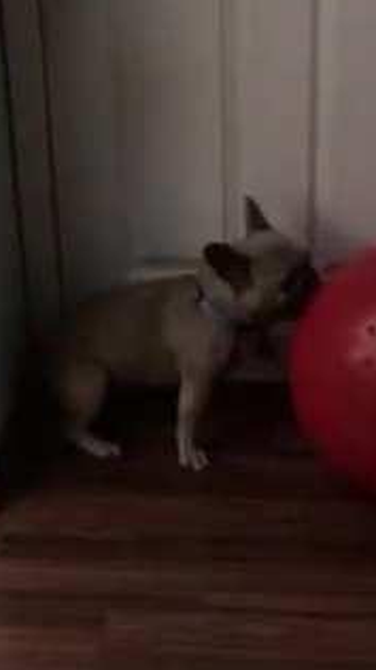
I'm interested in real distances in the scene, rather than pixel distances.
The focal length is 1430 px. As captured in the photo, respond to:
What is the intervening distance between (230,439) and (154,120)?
58 cm

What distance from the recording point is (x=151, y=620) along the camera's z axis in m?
2.13

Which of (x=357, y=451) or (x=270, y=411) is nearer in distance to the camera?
(x=357, y=451)

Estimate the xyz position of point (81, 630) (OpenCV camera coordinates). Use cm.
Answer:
(-16, 44, 212)

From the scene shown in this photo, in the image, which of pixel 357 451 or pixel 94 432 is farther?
pixel 94 432

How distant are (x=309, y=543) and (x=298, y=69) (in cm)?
80

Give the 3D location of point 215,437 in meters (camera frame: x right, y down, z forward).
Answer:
(0.05, 0.19, 2.61)

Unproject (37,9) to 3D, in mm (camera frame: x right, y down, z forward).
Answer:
(-252, -543, 2467)

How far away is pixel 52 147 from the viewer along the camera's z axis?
8.43 feet

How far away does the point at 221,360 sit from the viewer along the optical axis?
2.49 meters

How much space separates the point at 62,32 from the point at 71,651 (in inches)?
41.7

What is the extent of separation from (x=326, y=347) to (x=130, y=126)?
0.59 meters

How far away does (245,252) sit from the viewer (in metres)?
2.40

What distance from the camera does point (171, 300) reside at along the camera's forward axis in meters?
2.52

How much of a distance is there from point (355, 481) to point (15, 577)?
58cm

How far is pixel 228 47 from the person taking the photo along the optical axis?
8.12ft

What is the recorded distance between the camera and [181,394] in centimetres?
253

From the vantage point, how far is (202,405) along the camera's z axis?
2521mm

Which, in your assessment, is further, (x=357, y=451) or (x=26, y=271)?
(x=26, y=271)

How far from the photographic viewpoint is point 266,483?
97.1 inches

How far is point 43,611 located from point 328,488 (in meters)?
0.56
